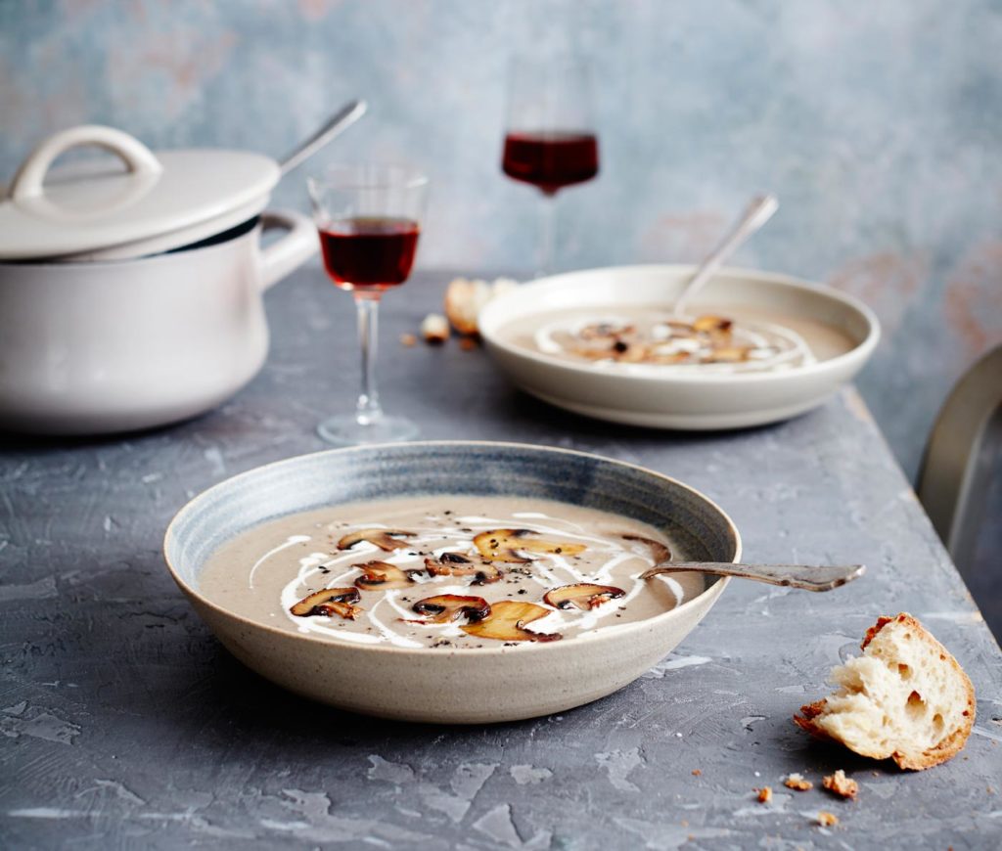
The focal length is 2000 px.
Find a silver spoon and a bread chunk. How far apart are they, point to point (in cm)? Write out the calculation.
Silver spoon: at (768, 573), depth ≈ 77.6 cm
Bread chunk: at (898, 698), depth ≈ 76.4 cm
Offset in the image plane ≈ 6.7 cm
Depth offset = 77.6 - 76.4 = 1.2 cm
Distance = √(offset in the image plane² + depth offset²) = √(6.7² + 1.2²) = 6.8 cm
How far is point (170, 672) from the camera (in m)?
0.823
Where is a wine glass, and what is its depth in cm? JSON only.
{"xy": [367, 270], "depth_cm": 111.4}
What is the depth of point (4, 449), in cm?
109.2
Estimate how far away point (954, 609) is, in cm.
89.4
